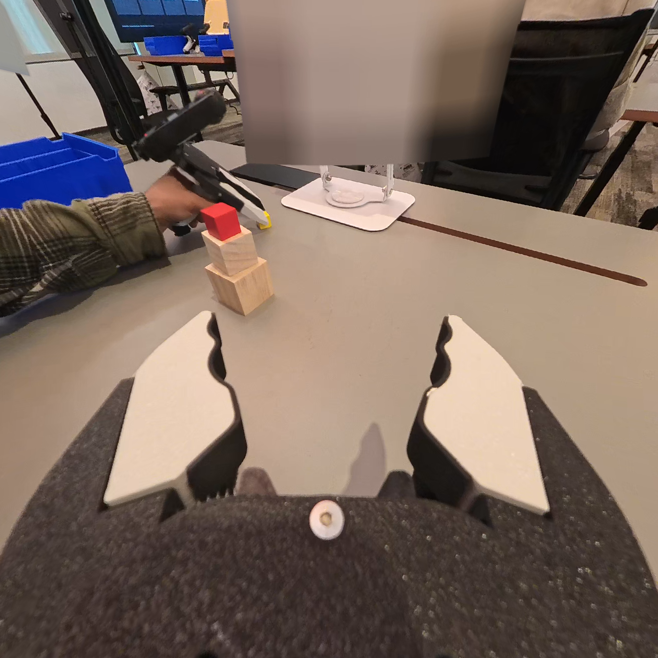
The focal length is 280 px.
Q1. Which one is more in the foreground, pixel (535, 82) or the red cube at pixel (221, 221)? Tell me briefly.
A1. The red cube at pixel (221, 221) is in front.

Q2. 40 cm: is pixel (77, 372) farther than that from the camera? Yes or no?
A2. no

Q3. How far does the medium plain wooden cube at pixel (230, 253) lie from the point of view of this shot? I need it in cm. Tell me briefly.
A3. Around 29 cm.

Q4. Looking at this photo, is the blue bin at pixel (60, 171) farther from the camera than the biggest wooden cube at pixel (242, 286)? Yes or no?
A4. yes

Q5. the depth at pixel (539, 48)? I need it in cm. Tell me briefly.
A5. Somewhere near 76 cm.

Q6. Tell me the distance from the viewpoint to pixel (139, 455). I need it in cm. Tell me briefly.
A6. It's about 6 cm away.

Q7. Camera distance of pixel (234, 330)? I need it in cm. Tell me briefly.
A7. I'd estimate 32 cm.

